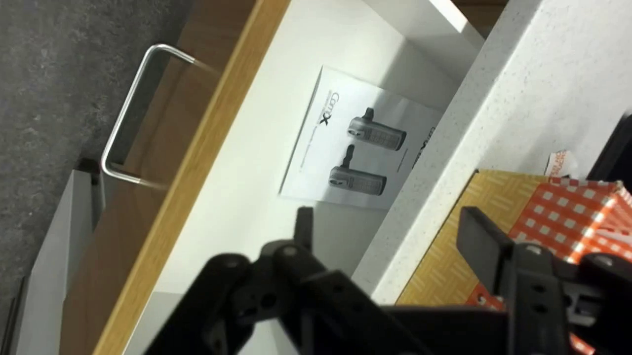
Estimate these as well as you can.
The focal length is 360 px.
Q1. Answer this for the image: the surface at (539, 72) closer to the camera than the surface at (329, 15)? Write 1 for yes and 0 for no.
A1. 1

Q2. How far is the counter located at (538, 93) from me, looking through this camera?
A2. 31.4 centimeters

Q3. How much distance separates the camera from the surface at (147, 195)?
A3. 25.2 centimeters

Q4. What's the depth to the surface at (272, 317)?
A4. 11.9 centimeters

Q5. How far into the scene is the surface at (225, 292), counting from the camera?
A5. 10.0 centimeters

Q6. Does the camera see the surface at (123, 86) from a shorter distance than the surface at (542, 280)? Write 1 for yes and 0 for no.
A6. 0

